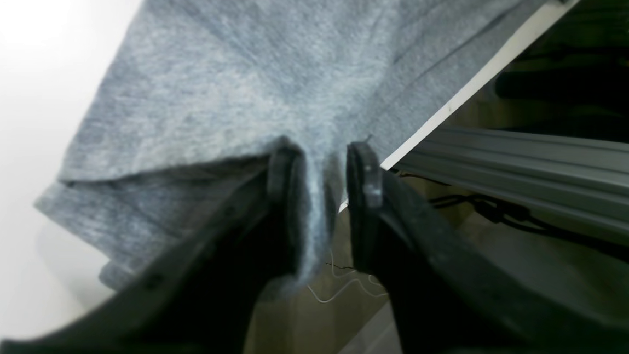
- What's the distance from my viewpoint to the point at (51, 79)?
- 5.7 inches
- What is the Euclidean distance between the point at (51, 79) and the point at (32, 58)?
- 0.4 inches
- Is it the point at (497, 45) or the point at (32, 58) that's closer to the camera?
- The point at (32, 58)
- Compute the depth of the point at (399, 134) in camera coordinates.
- 9.8 inches
